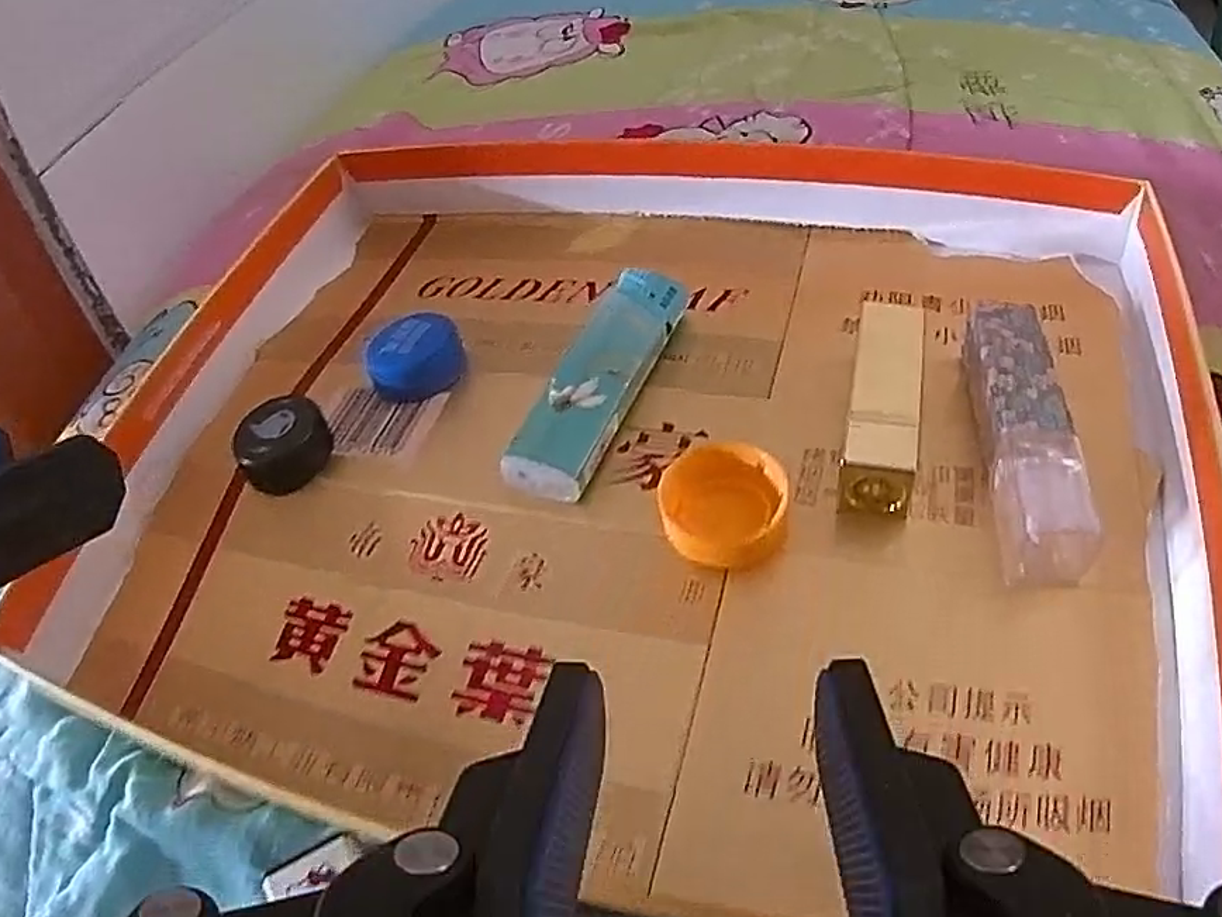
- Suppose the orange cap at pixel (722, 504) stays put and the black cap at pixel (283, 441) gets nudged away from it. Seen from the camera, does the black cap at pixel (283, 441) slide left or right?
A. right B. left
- B.
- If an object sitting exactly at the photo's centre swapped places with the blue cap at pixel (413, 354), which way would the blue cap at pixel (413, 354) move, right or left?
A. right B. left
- A.
